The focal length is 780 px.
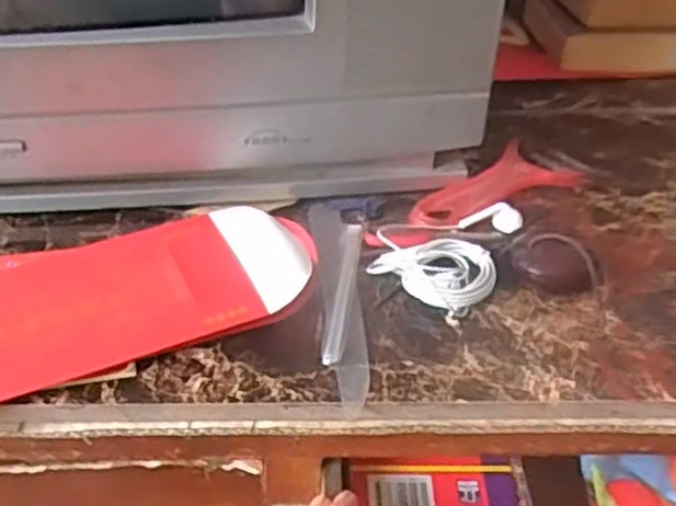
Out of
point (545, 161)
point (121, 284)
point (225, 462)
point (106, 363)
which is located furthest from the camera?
point (545, 161)

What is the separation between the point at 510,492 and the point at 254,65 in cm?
27.9

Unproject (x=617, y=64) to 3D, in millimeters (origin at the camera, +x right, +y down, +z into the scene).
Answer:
(203, -138, 589)

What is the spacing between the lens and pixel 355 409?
33.6cm

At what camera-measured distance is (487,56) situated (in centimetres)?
41.5

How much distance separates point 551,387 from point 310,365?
10.6 centimetres

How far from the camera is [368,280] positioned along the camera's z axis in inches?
15.69

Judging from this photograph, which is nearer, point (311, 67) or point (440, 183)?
point (311, 67)

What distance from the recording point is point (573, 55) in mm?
584

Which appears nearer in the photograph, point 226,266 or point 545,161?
point 226,266

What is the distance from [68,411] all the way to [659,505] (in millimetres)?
380

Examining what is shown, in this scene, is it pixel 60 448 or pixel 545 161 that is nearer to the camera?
pixel 60 448

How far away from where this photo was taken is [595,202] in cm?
46.3

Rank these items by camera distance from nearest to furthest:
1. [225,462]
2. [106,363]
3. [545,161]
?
1. [106,363]
2. [225,462]
3. [545,161]

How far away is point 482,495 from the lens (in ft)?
1.48

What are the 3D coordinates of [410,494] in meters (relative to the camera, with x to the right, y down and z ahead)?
(0.041, 0.138, 0.447)

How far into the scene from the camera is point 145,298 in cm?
36.5

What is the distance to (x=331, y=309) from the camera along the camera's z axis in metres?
0.37

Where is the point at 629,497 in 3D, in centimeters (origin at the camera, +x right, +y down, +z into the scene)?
(18.6, 15.7, 51.1)

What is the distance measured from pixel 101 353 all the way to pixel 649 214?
31.1cm

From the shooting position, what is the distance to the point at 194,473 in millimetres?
423

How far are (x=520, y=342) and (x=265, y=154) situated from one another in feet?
0.55

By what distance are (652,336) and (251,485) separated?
8.73 inches
